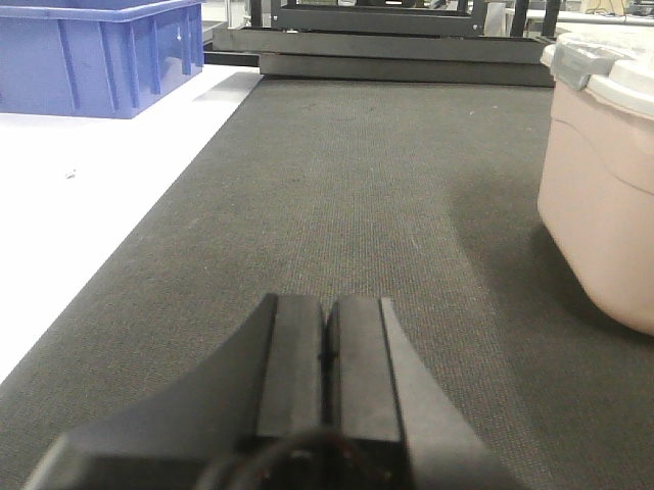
[request] How far does the blue plastic bin near (96, 50) lie from the point of view of this shot?
A. 741 mm B. 1577 mm
[reply] A.
[request] Is the white bin near (602, 194) more in the foreground than the spot at (219, 134)?
A. Yes B. No
[reply] A.
[request] Given the spot at (395, 322) and the spot at (575, 266), return the one farther from the camera.
A. the spot at (395, 322) B. the spot at (575, 266)
[reply] B.
[request] Is the spot at (266, 72) more than 500 mm from where the picture was taken?
A. Yes B. No
[reply] A.
